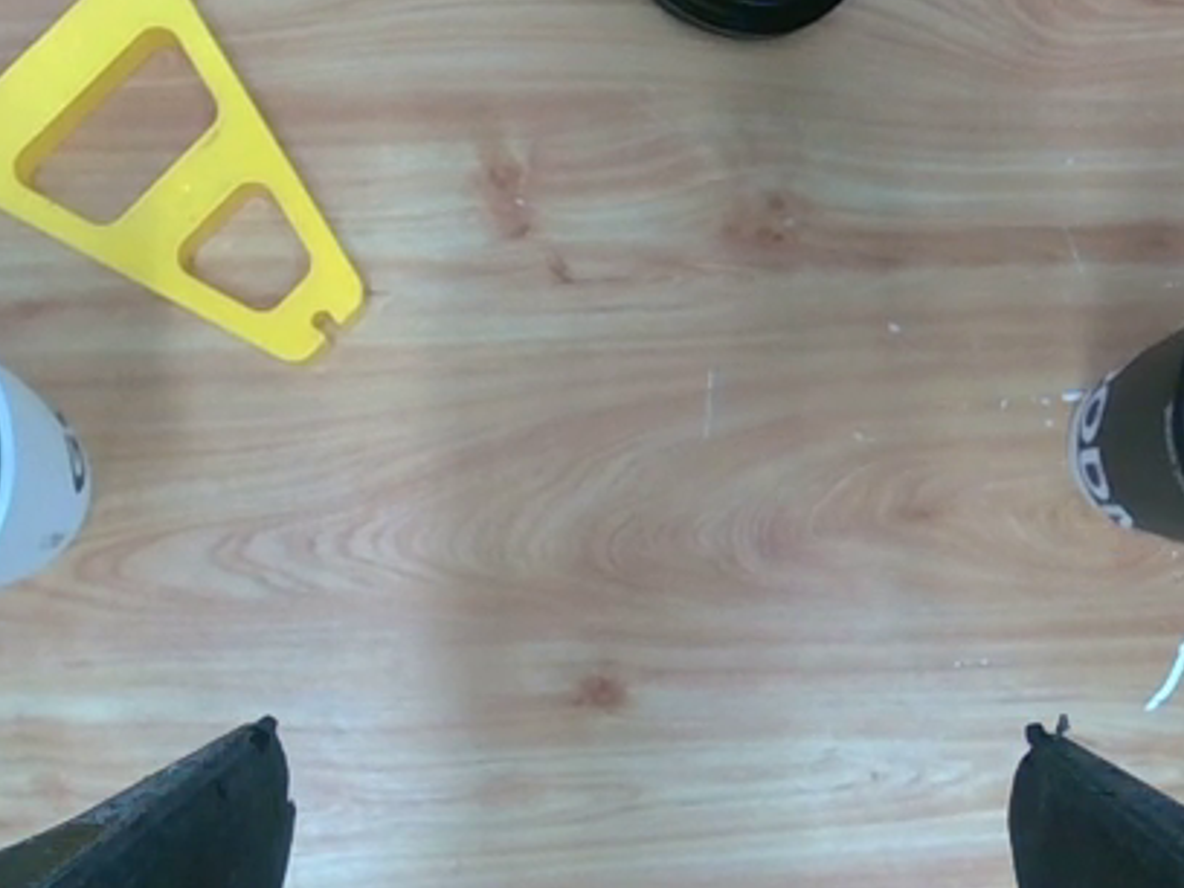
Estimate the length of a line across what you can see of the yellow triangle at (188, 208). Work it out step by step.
Actual span: about 12.5 cm
Edges: (32, 44), (319, 347)
Span in pixels = sqrt((319 - 32)^2 + (347 - 44)^2) = 417 px
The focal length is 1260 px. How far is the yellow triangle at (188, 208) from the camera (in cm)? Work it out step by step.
Depth = focal length * actual span / span in pixels = 1260 * 12.5 / 417 = 37.8 cm
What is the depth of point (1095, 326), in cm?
44.8
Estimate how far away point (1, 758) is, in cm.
40.0
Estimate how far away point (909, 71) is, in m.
0.436
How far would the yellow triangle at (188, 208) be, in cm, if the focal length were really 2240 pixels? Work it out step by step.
Depth = focal length * actual span / span in pixels = 2240 * 12.5 / 417 = 67.1 cm
